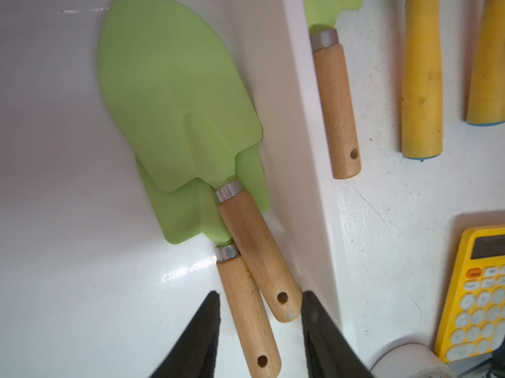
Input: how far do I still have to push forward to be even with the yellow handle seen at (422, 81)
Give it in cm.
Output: ~9 centimetres
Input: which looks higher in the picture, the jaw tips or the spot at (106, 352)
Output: the jaw tips
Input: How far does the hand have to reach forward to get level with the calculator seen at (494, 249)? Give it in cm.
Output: ~8 centimetres
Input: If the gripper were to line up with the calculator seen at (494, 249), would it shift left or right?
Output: right
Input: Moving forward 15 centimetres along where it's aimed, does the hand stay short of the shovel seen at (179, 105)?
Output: nope
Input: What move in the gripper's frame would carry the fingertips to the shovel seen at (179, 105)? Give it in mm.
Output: left 46 millimetres, then up 71 millimetres, then forward 66 millimetres
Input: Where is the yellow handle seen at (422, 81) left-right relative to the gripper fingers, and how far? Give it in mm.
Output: right 109 millimetres
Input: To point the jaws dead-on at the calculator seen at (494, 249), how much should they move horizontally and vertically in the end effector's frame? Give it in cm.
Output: right 21 centimetres, then down 5 centimetres
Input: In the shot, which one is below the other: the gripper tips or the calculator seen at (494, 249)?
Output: the gripper tips
